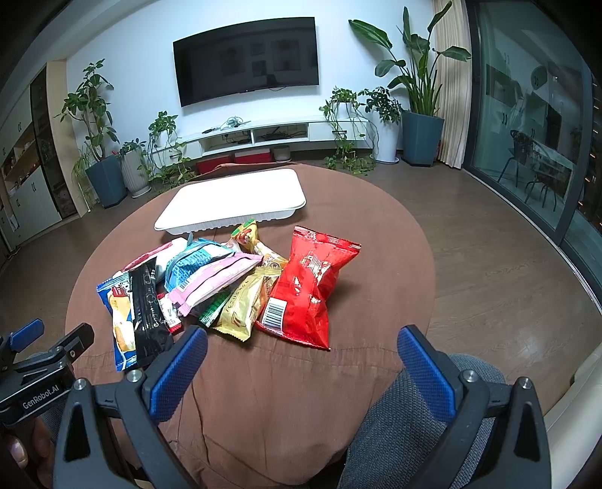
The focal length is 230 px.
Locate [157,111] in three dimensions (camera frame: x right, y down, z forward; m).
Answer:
(-1.277, -1.315, 1.420)

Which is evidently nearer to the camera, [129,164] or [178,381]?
[178,381]

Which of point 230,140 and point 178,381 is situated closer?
point 178,381

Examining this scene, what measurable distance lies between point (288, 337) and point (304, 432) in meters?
0.088

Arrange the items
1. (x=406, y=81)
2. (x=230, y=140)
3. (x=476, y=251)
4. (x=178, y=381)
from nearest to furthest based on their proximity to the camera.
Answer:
(x=178, y=381), (x=476, y=251), (x=406, y=81), (x=230, y=140)

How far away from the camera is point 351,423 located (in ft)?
0.470

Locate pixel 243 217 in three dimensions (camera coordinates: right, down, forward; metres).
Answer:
(-0.088, -0.063, 0.337)

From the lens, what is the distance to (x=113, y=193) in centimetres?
152.2

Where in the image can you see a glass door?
(527, 124)

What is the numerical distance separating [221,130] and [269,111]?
443 millimetres

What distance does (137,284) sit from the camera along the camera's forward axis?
8.63 inches

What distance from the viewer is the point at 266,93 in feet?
5.140

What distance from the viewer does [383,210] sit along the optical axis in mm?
381

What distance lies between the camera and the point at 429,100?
4.246ft

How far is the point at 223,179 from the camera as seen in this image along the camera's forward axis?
44.3 cm

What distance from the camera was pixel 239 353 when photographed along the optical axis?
19.6 centimetres

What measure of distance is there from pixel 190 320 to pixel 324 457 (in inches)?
7.21

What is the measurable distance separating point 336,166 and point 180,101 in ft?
4.883
